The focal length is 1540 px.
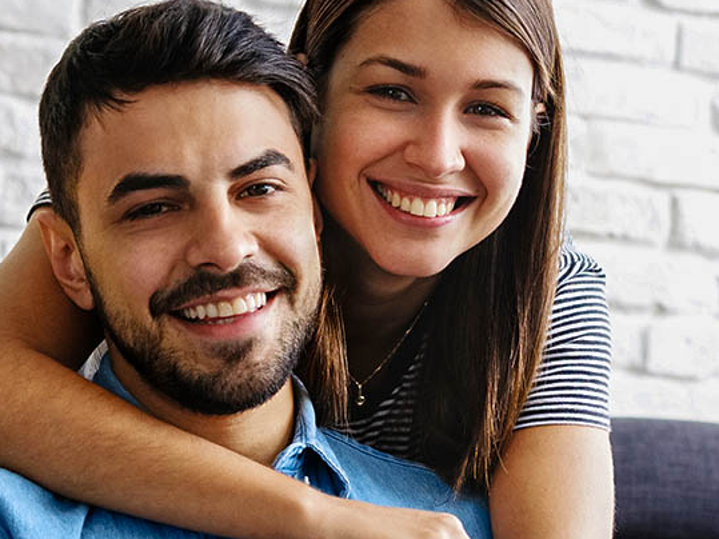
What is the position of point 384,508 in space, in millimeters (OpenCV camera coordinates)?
(20, 193, 1231)

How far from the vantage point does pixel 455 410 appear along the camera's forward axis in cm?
150

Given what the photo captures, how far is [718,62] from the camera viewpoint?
8.36 ft

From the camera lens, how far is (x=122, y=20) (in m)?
1.30

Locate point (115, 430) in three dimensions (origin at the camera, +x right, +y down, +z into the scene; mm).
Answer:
(-196, 129, 1230)

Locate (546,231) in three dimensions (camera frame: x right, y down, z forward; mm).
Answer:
(190, -39, 1570)

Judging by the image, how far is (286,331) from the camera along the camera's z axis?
4.21 feet

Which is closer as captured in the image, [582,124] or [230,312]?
[230,312]

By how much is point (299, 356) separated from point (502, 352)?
0.75ft

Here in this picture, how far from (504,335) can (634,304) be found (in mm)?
992

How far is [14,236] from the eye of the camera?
225 centimetres

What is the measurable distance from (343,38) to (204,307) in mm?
395

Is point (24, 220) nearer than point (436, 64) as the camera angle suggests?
No

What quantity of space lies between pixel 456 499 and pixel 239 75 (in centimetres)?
45

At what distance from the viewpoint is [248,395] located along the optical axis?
128cm

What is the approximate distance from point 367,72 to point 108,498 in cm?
51

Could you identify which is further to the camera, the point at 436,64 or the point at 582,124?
the point at 582,124

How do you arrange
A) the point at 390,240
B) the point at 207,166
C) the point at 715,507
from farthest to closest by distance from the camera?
the point at 715,507 > the point at 390,240 > the point at 207,166

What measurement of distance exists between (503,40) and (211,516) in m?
0.57

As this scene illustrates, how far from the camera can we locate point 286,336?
129 centimetres

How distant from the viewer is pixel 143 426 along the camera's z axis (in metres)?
1.25

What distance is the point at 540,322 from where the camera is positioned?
60.4 inches

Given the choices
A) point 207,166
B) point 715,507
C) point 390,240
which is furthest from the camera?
point 715,507
